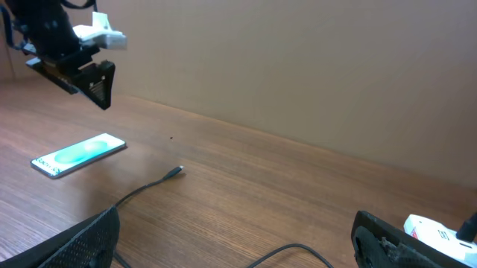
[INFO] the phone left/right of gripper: left
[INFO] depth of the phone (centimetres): 41
